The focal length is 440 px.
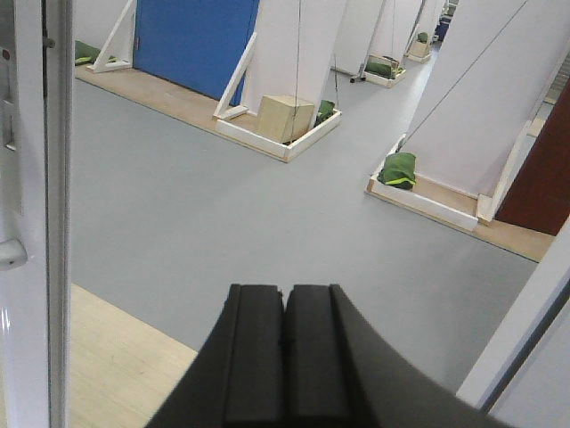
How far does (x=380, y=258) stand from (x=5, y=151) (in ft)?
6.007

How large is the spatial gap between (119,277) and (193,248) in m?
0.325

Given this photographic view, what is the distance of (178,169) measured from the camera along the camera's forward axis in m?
2.356

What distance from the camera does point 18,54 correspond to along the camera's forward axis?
1.113 feet

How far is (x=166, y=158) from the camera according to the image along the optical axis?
2.436 meters

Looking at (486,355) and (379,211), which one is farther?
(379,211)

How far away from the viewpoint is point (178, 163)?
2.418 metres

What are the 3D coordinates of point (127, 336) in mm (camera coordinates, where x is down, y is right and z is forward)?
(409, -467, 1321)

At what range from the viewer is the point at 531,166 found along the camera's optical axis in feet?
8.304

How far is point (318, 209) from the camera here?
2319mm

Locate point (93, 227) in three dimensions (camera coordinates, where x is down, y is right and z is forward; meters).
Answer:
(0.111, -0.758, 1.761)

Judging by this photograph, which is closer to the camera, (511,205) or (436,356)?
(436,356)

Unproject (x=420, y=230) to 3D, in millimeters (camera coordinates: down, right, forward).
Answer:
(164, 738, 2372)

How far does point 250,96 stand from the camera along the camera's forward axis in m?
3.285

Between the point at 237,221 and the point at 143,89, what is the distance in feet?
5.766

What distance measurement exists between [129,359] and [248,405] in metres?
1.326

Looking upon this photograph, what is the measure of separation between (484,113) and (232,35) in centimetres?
179.1

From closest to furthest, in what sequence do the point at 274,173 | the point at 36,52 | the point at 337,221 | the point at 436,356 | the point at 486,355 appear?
1. the point at 36,52
2. the point at 486,355
3. the point at 436,356
4. the point at 337,221
5. the point at 274,173

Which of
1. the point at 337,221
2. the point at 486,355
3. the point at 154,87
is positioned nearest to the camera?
the point at 486,355

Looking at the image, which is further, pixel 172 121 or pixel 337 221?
pixel 172 121

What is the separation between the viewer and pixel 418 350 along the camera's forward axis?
1.573 m

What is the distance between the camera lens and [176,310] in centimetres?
147.0

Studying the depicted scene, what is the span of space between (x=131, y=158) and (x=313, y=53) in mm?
1415
